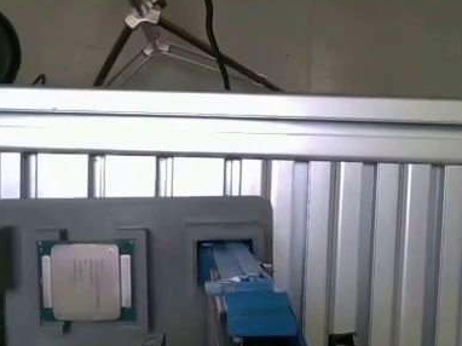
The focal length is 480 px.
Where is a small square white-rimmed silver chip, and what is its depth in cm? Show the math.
Position in the image: (84, 269)
Edges: (85, 243), (85, 319)
Size in the image = 319 − 243 = 76 px
Real size ≈ 4.2 cm
Depth = focal length × real size ÷ size in the image = 480 × 4.2 ÷ 76 = 26.5 cm
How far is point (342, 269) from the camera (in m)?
0.280
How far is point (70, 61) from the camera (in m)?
1.090
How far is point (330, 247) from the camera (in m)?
0.281
